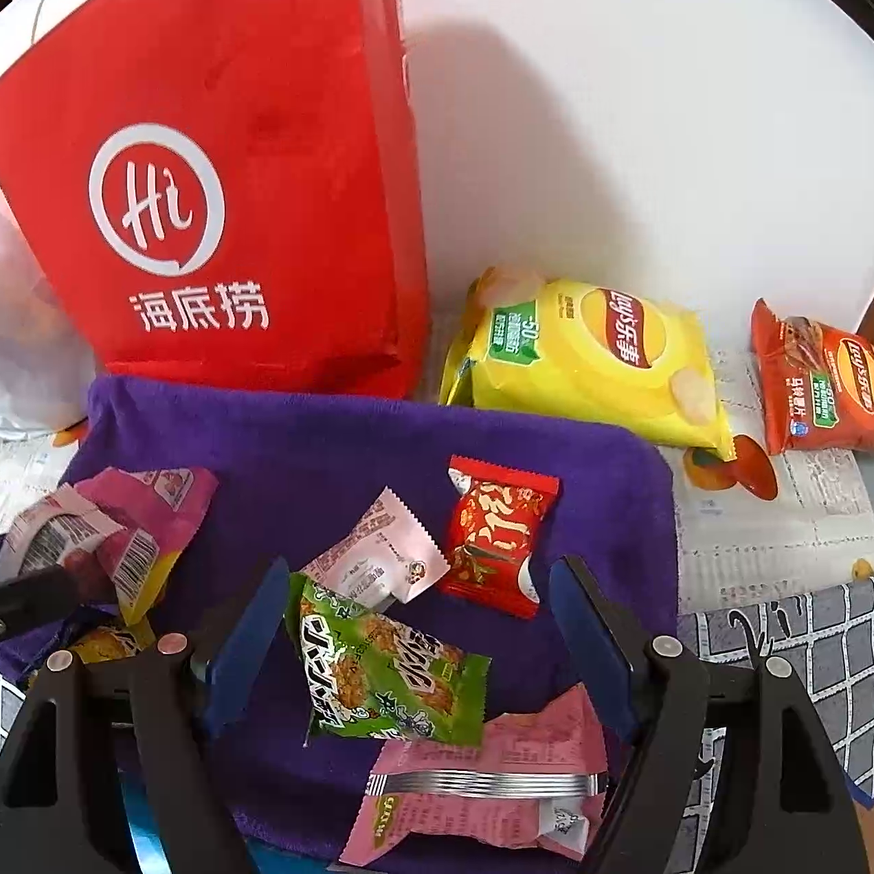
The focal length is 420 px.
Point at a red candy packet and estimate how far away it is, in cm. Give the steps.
Location: (498, 531)
Endpoints: (482, 605), (506, 467)
Span in the image = √((506 − 482)² + (605 − 467)²) = 140 px
Actual span ≈ 6.7 cm
Distance = focal length × actual span / span in the image = 420 × 6.7 / 140 = 20.1 cm
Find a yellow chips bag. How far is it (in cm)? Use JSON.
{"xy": [591, 359], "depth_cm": 22.1}
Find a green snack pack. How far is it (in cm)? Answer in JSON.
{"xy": [385, 675], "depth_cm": 12.0}
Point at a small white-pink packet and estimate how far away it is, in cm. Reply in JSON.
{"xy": [378, 558], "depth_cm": 18.0}
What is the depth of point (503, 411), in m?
0.211
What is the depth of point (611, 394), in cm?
21.5
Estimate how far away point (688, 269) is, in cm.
25.6
